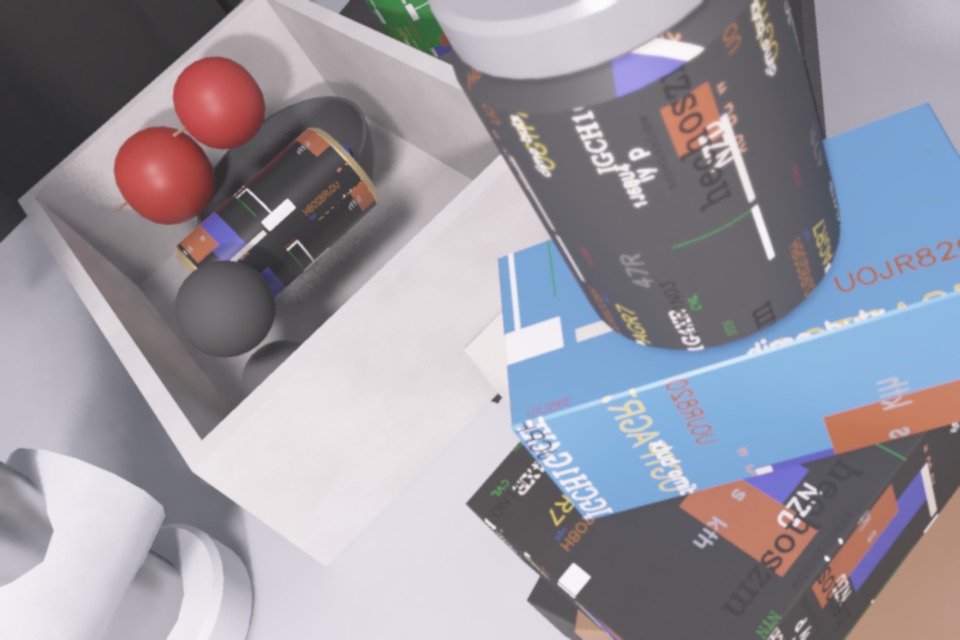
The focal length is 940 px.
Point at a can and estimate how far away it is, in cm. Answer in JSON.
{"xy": [286, 212], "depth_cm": 58.3}
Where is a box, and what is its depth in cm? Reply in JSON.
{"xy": [772, 379], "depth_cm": 26.0}
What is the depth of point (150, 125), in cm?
74.7
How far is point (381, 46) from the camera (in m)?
0.620
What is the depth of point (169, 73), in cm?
74.0
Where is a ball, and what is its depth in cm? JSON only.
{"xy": [225, 308], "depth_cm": 52.4}
